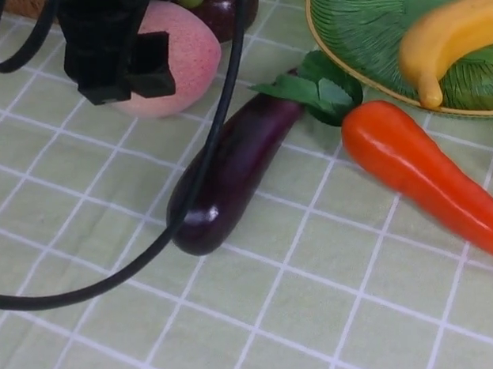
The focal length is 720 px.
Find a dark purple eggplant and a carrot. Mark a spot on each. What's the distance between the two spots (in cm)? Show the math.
Dark purple eggplant: pixel (255, 130), depth: about 44.7 cm
Carrot: pixel (392, 148), depth: about 42.7 cm
Difference in the image plane: about 8.4 cm
Depth difference = 44.7 - 42.7 = 2.0 cm
Distance = sqrt(difference in the image plane^2 + depth difference^2) = sqrt(8.4^2 + 2.0^2) = 8.6 cm
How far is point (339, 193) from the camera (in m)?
0.451
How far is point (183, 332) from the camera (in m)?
0.408
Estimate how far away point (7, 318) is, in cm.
42.7
